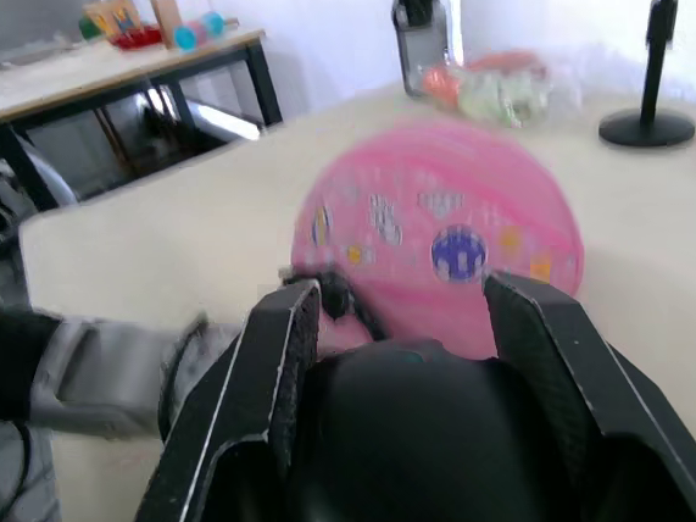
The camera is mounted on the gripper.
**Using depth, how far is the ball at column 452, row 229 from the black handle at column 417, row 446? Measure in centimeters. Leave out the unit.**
18.5

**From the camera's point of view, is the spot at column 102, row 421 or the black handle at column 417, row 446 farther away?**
spot at column 102, row 421

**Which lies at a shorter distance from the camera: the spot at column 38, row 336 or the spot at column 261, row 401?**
spot at column 261, row 401

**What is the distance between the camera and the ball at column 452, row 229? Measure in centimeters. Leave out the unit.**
23.9

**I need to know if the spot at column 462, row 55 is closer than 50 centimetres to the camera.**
nope

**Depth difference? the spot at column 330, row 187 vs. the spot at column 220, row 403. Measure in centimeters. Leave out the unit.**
20.2

